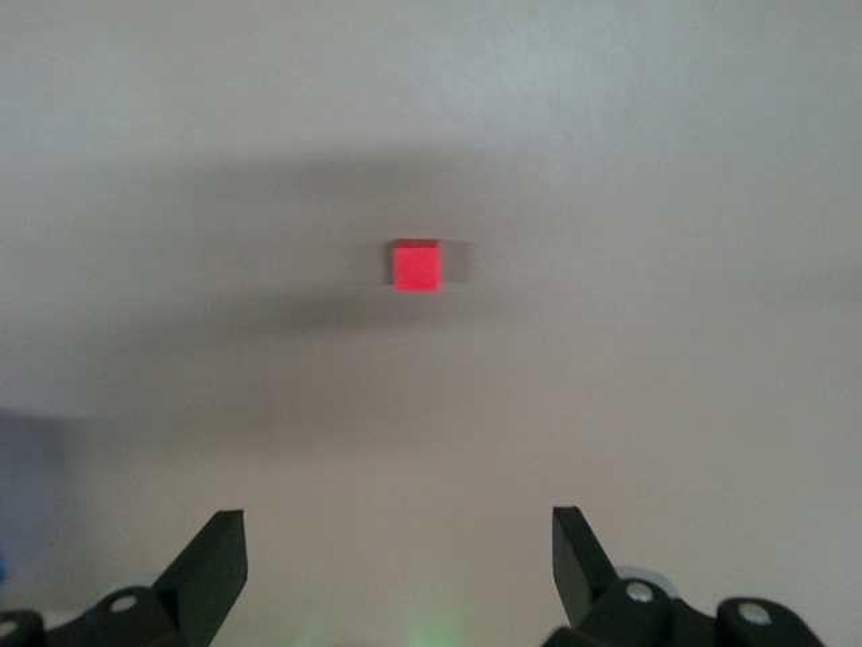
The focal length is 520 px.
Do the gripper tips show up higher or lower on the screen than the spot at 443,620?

higher

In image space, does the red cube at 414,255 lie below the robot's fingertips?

nope

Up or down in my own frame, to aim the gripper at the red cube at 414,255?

up

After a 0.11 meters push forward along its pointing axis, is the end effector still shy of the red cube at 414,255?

yep

